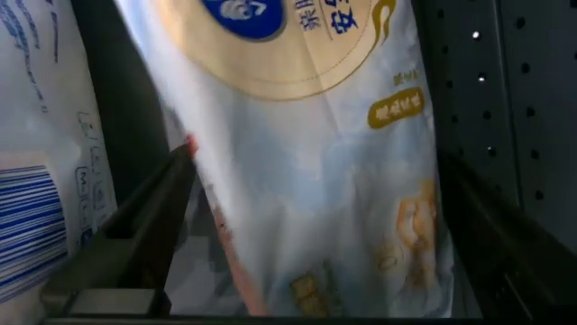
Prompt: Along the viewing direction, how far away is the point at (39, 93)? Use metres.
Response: Around 0.084 m.

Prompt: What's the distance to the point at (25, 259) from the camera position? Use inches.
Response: Around 2.8 in.

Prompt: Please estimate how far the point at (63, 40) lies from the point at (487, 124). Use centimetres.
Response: Around 22.8 cm.

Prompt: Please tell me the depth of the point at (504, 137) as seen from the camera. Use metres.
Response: Around 0.188 m.

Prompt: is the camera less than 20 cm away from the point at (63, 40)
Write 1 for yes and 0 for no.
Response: 1

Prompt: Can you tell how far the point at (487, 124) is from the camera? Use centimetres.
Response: Around 19.6 cm.

